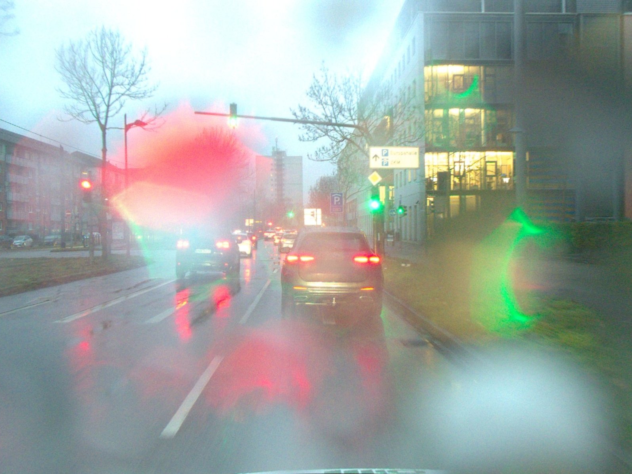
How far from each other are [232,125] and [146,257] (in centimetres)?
986

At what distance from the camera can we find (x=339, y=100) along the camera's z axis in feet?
95.9

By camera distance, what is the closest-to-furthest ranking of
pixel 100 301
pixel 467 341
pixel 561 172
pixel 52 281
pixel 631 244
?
pixel 467 341 < pixel 100 301 < pixel 52 281 < pixel 631 244 < pixel 561 172

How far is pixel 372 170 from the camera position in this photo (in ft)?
82.0

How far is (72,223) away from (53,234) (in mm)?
1824

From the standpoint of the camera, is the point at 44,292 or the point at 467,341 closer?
the point at 467,341

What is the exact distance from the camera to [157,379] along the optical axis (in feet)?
21.5

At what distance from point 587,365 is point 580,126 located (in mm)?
46516

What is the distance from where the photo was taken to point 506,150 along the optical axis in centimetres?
2414

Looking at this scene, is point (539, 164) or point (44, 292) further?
point (539, 164)

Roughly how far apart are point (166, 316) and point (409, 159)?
15378 mm

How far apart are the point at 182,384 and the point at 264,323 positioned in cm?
393

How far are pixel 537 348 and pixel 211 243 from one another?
559 inches

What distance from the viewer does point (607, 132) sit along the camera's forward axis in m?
53.4

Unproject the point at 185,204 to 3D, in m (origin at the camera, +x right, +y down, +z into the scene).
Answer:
(-4.07, -0.96, 20.00)

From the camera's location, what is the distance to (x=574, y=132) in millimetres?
52971

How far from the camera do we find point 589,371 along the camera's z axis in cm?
589

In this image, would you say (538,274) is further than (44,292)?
Yes

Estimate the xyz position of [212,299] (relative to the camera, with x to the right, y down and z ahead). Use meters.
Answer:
(-3.21, 1.85, 20.04)

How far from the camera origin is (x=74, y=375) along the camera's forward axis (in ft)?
22.9

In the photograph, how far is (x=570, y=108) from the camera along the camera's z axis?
53.1 meters

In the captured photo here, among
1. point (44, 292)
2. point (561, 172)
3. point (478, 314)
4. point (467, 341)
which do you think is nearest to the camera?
point (467, 341)

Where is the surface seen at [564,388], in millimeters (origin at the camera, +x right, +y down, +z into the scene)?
(2199, 1274, 5567)
